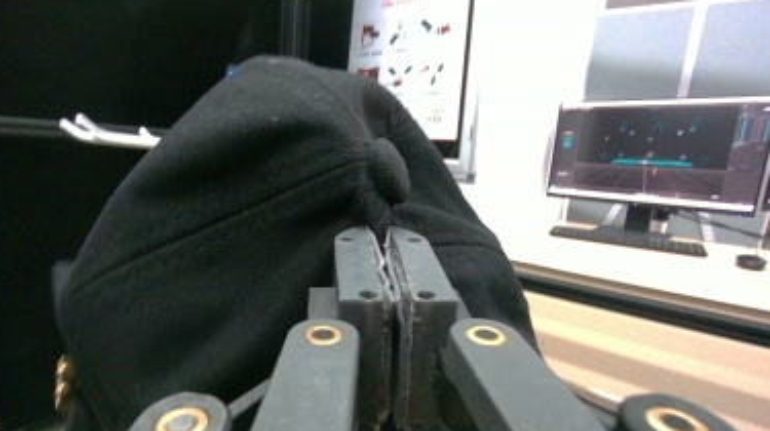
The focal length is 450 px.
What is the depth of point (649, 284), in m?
1.024
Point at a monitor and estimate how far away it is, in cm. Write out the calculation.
Position in the image: (664, 152)
Edges: (660, 101), (660, 206)
Apparent size = 206 - 101 = 105 px
Actual size: about 33.5 cm
Distance = focal length * actual size / apparent size = 450 * 33.5 / 105 = 143.6 cm
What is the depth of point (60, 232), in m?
1.231
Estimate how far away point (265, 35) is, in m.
1.479
